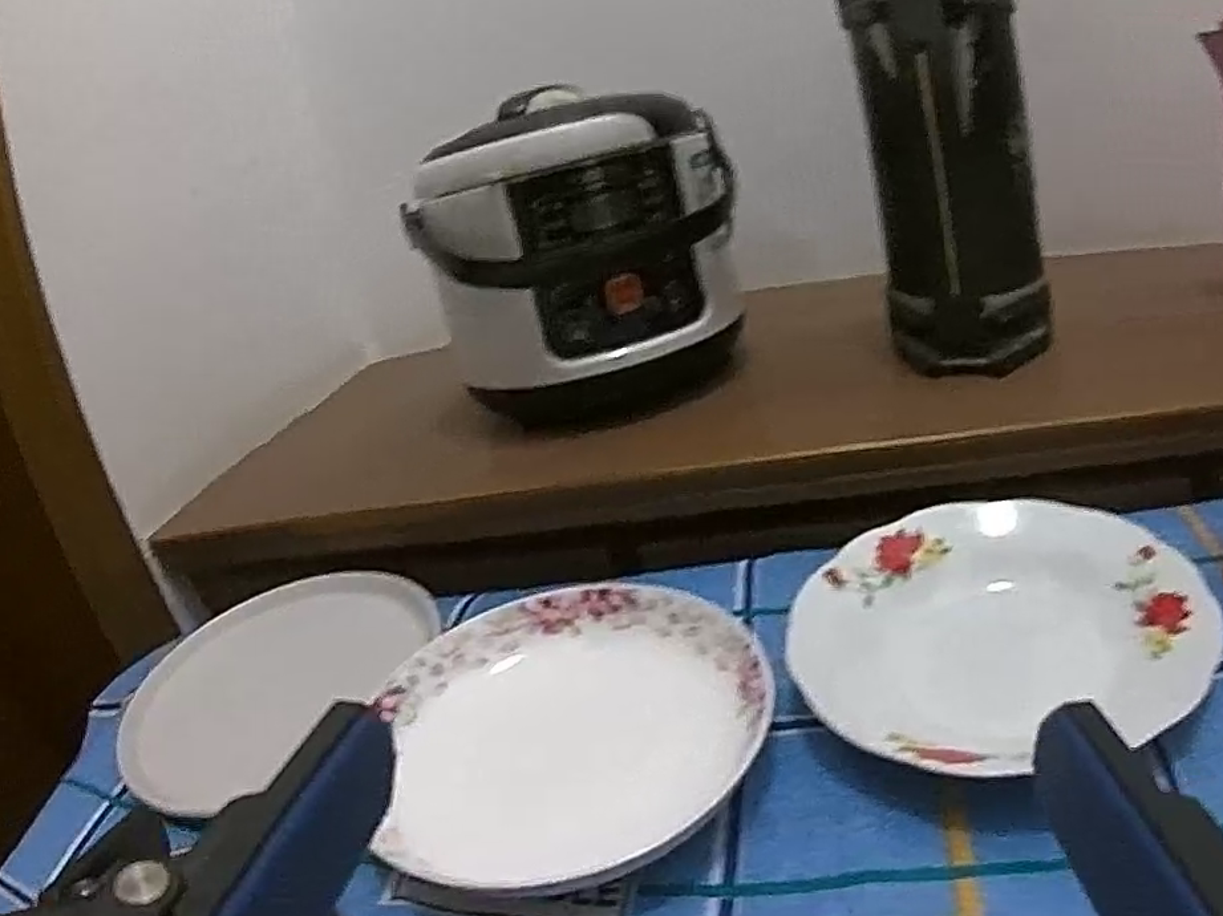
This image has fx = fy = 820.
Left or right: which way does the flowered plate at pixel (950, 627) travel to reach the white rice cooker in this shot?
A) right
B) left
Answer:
B
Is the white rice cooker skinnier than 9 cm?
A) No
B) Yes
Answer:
A
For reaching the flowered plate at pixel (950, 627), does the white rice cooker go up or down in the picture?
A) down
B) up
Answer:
A
